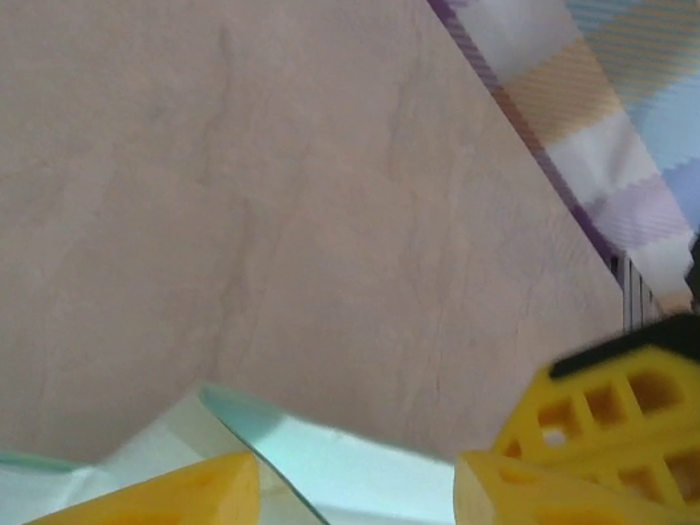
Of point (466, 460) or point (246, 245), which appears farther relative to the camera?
point (246, 245)

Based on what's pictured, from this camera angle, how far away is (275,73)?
0.285 meters

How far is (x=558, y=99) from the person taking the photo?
54.6 cm

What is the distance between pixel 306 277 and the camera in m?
0.253

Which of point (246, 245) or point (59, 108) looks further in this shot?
point (246, 245)

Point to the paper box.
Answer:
(372, 472)

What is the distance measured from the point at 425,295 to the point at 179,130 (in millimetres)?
168

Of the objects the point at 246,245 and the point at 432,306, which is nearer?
the point at 246,245

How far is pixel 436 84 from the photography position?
1.369 feet

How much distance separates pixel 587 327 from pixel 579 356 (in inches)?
15.30

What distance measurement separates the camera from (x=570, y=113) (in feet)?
1.811

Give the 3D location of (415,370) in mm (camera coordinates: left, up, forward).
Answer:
(-36, -60, 288)

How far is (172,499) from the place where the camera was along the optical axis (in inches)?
2.80

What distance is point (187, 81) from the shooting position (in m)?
0.240

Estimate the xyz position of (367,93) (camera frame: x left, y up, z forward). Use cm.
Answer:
(-1.1, 11.0, 34.3)

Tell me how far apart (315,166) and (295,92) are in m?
0.045

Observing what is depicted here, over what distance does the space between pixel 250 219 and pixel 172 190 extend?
38 millimetres

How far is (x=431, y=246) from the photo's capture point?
1.112 ft
